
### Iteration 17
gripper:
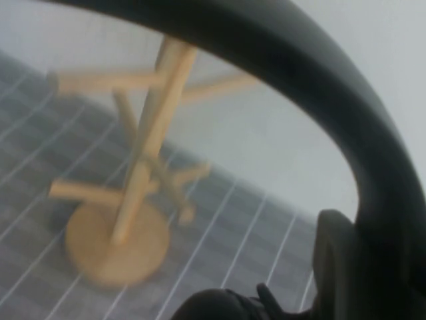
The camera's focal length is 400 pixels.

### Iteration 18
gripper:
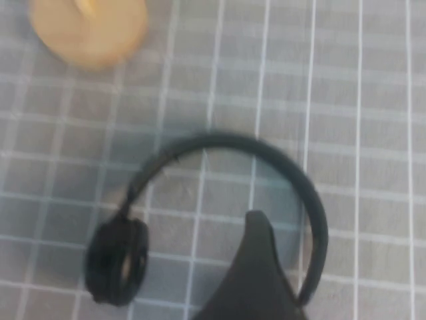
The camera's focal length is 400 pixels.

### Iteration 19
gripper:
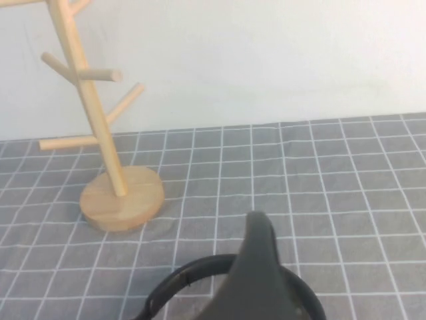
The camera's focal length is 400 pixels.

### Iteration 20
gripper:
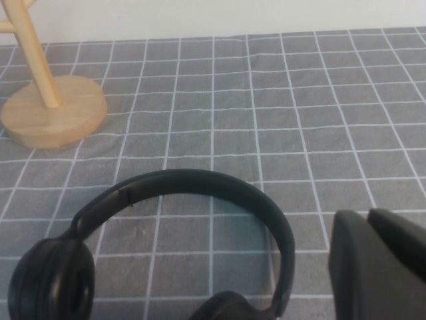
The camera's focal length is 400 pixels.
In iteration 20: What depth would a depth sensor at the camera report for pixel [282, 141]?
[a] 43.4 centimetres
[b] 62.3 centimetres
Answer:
[a]
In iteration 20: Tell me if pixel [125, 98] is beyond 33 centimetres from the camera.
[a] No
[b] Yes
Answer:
[b]
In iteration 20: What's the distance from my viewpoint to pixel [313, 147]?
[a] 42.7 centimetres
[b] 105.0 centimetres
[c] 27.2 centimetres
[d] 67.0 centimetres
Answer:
[a]
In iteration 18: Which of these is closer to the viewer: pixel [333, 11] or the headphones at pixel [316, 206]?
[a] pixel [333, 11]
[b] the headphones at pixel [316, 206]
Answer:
[b]
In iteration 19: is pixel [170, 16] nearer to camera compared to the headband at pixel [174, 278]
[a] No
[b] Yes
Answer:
[a]
